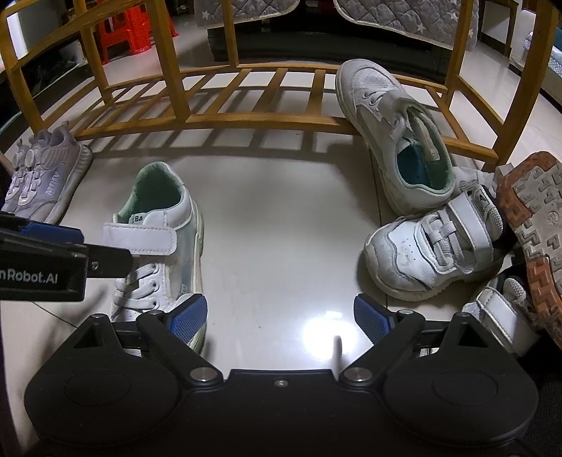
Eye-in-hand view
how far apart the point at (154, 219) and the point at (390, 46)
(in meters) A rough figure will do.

approx. 0.61 meters

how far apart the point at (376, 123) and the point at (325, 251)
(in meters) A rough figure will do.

approx. 0.12 meters

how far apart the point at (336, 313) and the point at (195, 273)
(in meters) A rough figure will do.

approx. 0.11 meters

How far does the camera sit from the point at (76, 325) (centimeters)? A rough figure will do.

approx. 18 centimeters

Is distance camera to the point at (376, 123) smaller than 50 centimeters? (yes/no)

yes

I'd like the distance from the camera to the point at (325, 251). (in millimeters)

approx. 222 millimeters

